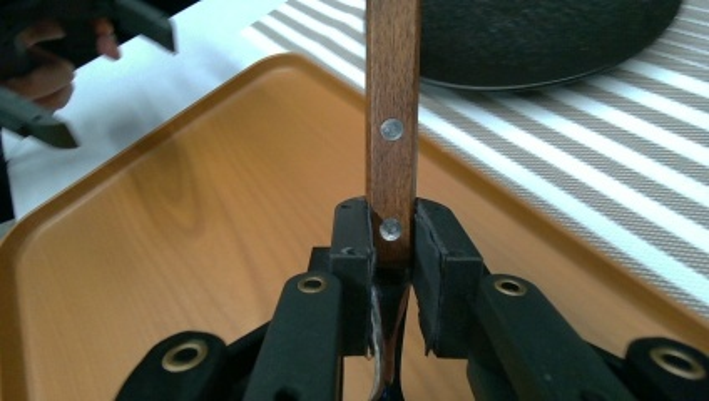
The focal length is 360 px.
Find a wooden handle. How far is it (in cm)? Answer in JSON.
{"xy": [390, 146], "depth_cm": 8.9}
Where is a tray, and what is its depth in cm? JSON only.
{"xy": [161, 253], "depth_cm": 23.2}
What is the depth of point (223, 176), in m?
0.26
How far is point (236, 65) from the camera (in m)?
0.34
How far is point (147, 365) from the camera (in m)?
0.05
